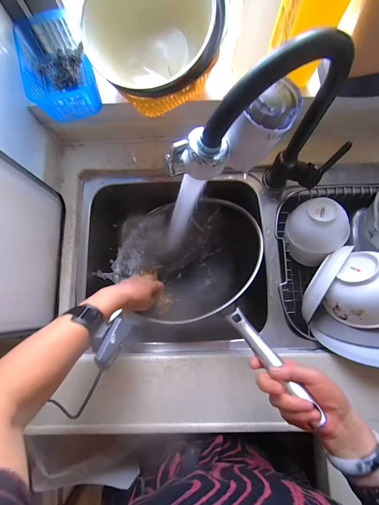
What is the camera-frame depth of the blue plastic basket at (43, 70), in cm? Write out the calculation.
Edge pixels: (40, 12), (70, 121)
True size across the view ≈ 20.4 cm
Size in the image = sqrt((70 - 40)^2 + (121 - 12)^2) = 113 px
Focal length ≈ 260 px
Distance = focal length * true size / size in the image = 260 * 20.4 / 113 = 46.9 cm
